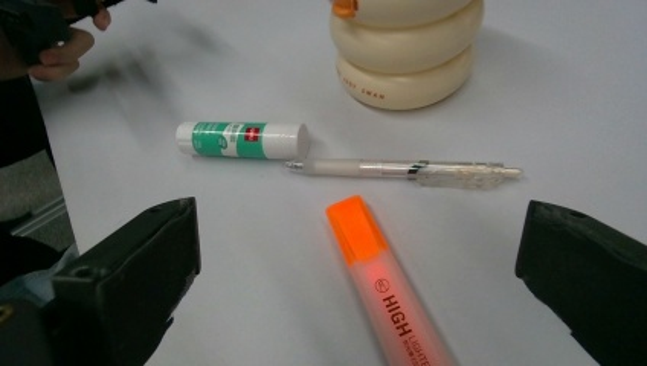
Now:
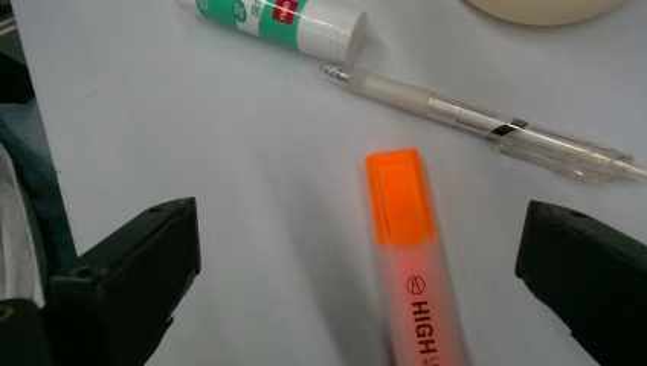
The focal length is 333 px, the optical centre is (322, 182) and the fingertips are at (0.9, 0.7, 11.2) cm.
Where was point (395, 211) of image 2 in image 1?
[354, 237]
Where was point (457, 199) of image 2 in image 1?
[400, 224]
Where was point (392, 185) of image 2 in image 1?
[347, 221]
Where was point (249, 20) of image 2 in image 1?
[229, 146]
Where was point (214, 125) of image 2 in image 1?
[212, 221]
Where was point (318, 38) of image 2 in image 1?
[276, 146]
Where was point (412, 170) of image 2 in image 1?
[359, 208]
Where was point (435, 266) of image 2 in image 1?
[393, 268]
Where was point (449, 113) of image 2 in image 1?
[376, 169]
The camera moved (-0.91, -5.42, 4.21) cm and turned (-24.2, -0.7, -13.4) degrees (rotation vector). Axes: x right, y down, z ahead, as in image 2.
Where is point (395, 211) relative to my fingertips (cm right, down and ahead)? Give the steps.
In image 1: (354, 237)
Lens distortion: small
Corrected for the turn = (354, 237) rotated by (24.2, 0.7, 13.4) degrees = (362, 102)
Parallax in y = 102 - 211 = -109 px
Pixels from centre = 102 - 182 = -80 px
Depth = (focal length * move down - pixels from centre * move ahead) / parallax = (333 * (-5.42) - (-80) * 4.21) / (-109) = (-1804.86 - (-336.8)) / (-109) = -1468.06 / (-109) = 13.5 cm
Right of the camera = (x - centre x) * depth / focal length = (395 - 322) * 13.5 / 333 = 3.0 cm
Down from the camera = (y - centre y) * depth / focal length = (211 - 182) * 13.5 / 333 = 1.2 cm
From the fingertips = (right, down, depth) - fingertips = (3.0, 1.2, 13.5) - (0.9, 0.7, 11.2) = (2.1, 0.5, 2.3) cm
Would the fingertips close on that exact spot? no
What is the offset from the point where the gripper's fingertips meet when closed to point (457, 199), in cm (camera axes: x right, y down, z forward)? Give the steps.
In image 1: (400, 224)
Lens distortion: small
Corrected for the turn = (400, 224) rotated by (24.2, 0.7, 13.4) degrees = (411, 100)
Parallax in y = 100 - 199 = -99 px
Pixels from centre = 100 - 182 = -82 px
Depth = (focal length * move down - pixels from centre * move ahead) / parallax = (333 * (-5.42) - (-82) * 4.21) / (-99) = (-1804.86 - (-345.22)) / (-99) = -1459.64 / (-99) = 14.7 cm
Right of the camera = (x - centre x) * depth / focal length = (457 - 322) * 14.7 / 333 = 6.0 cm
Down from the camera = (y - centre y) * depth / focal length = (199 - 182) * 14.7 / 333 = 0.8 cm
From the fingertips = (right, down, depth) - fingertips = (6.0, 0.8, 14.7) - (0.9, 0.7, 11.2) = (5.1, 0.1, 3.5) cm
Would the fingertips close on that exact spot? no
